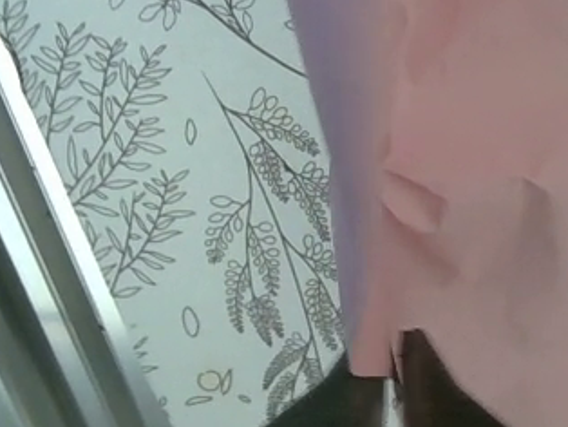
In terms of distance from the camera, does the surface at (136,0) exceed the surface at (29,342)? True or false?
False.

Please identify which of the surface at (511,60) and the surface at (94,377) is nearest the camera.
The surface at (511,60).

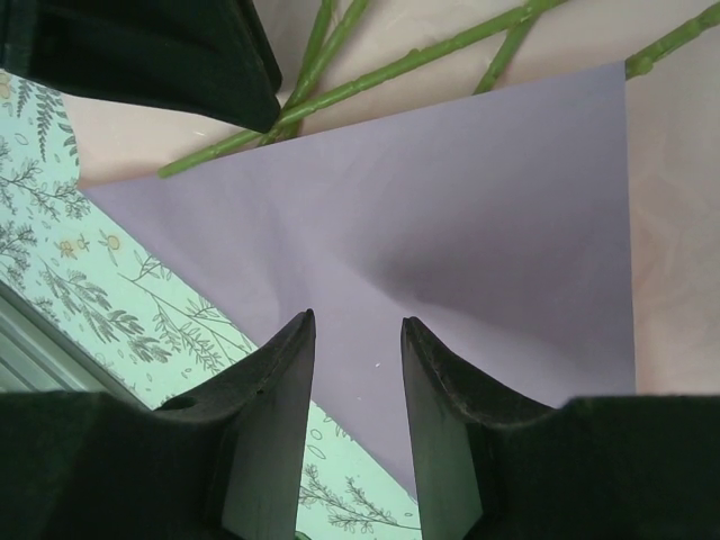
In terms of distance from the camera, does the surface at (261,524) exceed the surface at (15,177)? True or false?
False.

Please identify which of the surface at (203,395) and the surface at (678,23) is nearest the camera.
The surface at (203,395).

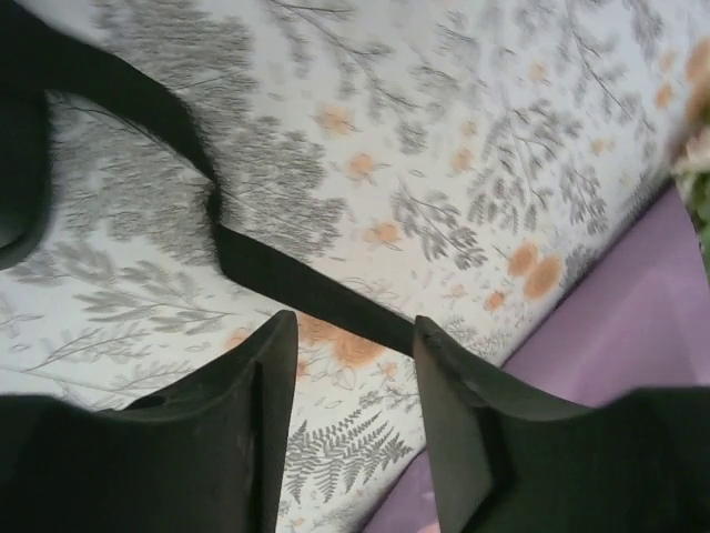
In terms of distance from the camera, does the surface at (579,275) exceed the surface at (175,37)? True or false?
True.

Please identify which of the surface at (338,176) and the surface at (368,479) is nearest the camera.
The surface at (338,176).

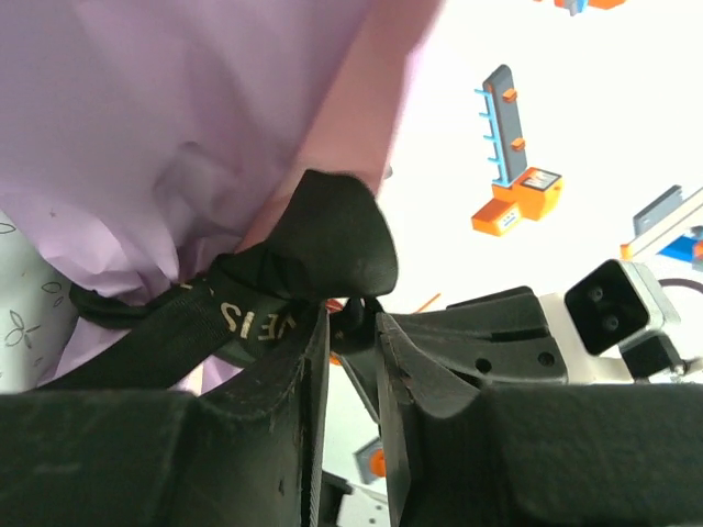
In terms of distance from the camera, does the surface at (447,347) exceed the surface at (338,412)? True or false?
False.

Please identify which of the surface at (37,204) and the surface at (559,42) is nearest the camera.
The surface at (37,204).

